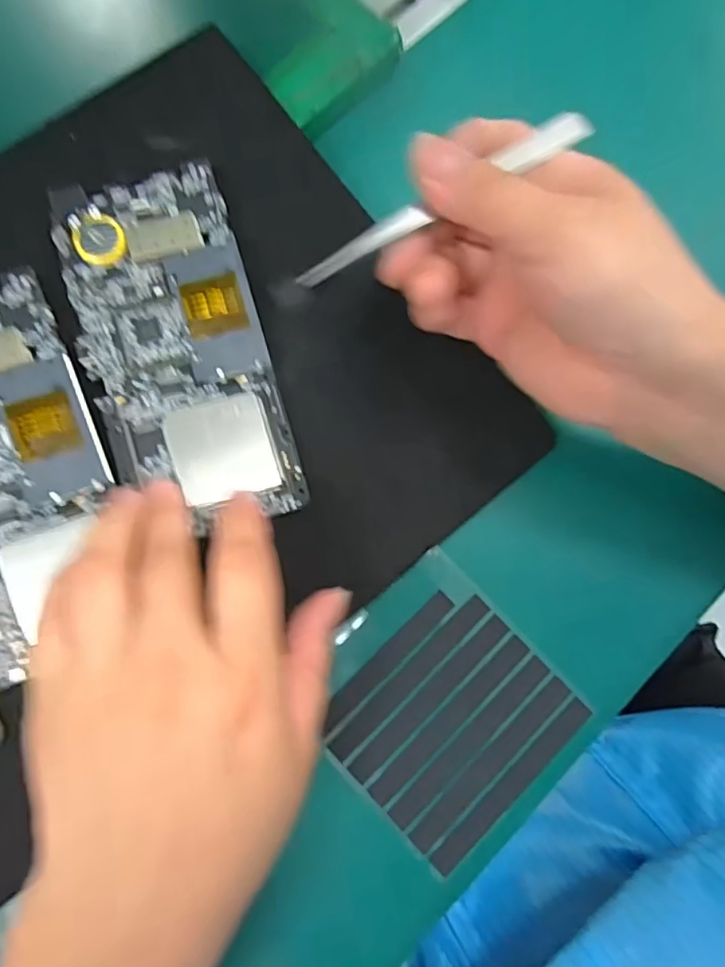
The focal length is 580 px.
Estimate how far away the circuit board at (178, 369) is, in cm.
24.3
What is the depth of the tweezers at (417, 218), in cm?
20.8
